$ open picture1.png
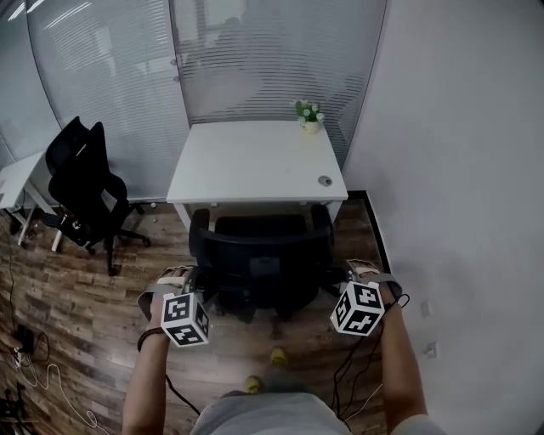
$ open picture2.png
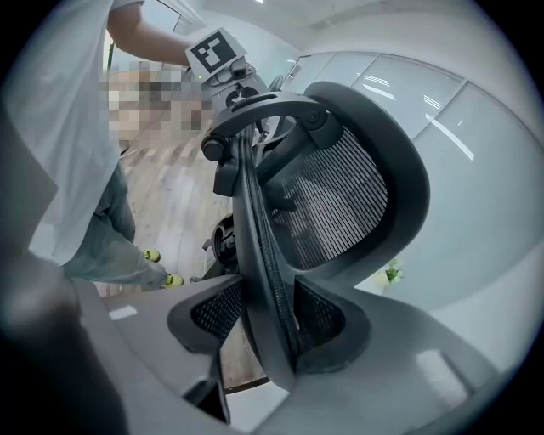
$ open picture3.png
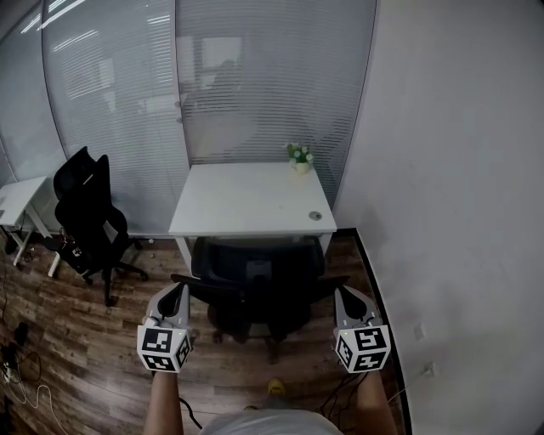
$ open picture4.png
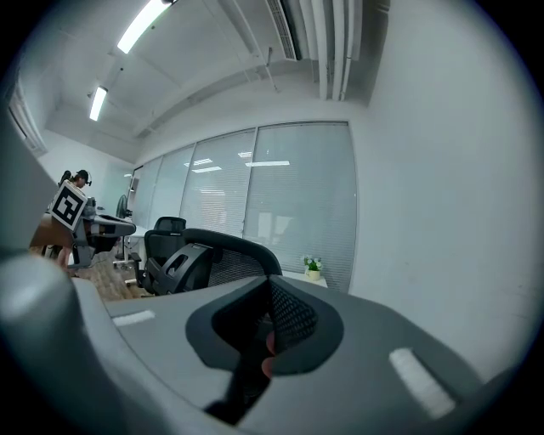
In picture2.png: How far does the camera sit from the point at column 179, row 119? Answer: Around 1.597 meters.
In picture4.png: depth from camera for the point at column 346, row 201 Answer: Around 1.021 meters.
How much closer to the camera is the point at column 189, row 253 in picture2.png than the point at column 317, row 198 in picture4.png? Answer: 0.263 meters.
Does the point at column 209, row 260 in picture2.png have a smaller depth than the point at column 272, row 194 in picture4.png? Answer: Yes.
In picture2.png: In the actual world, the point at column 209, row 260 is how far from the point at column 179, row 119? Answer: Around 2.321 meters.
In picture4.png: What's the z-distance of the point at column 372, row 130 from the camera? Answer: Around 0.972 meters.
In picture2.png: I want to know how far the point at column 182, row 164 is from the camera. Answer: Around 1.217 meters.
